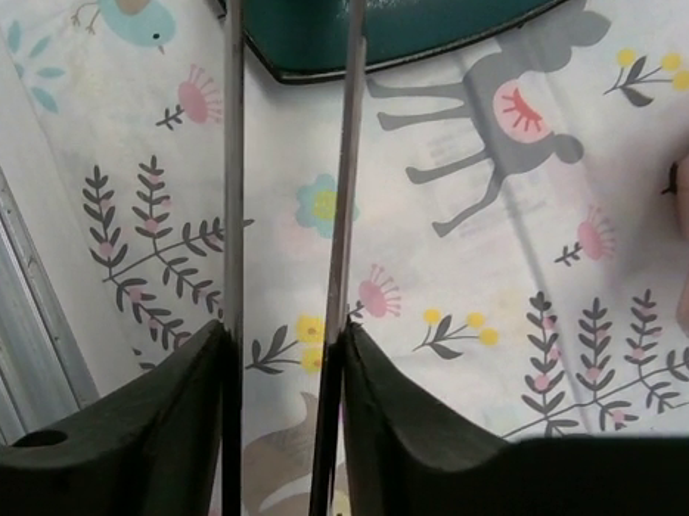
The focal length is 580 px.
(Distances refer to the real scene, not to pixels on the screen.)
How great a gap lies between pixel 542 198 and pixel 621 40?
2.84 inches

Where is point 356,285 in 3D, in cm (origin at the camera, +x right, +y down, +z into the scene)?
(0.5, 1.2, 25.4)

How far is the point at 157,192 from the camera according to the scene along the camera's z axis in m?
0.24

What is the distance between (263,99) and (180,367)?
160 millimetres

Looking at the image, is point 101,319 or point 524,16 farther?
point 101,319

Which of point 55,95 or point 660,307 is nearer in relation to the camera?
point 55,95

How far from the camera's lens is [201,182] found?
0.24 m

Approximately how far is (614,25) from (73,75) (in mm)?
227

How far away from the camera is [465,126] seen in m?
0.25

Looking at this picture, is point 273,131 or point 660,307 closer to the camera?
point 273,131

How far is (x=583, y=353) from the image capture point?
0.26 m

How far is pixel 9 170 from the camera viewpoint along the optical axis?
0.785 feet

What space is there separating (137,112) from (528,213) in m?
0.17

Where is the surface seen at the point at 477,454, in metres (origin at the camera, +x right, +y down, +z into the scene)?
(0.016, 0.024, 0.070)

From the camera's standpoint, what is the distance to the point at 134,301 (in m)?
0.25

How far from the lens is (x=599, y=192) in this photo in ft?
0.84

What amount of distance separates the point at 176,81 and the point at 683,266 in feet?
0.77

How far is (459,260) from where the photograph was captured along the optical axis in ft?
0.84

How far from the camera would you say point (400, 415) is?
0.09m

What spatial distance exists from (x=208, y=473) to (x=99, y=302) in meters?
0.15

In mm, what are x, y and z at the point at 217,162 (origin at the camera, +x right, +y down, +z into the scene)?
(-54, -40, 244)
